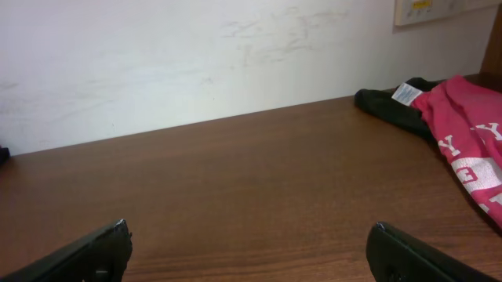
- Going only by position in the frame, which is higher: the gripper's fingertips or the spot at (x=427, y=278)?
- The gripper's fingertips are higher in the frame.
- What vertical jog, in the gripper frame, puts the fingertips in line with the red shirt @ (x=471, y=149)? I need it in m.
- Go 0.078 metres down.
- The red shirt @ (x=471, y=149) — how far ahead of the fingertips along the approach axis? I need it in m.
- That'd be 0.228 metres.
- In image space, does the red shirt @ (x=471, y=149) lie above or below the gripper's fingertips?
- In the camera image, the red shirt @ (x=471, y=149) is above the gripper's fingertips.
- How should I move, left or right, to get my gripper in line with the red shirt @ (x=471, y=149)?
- Looks like right.
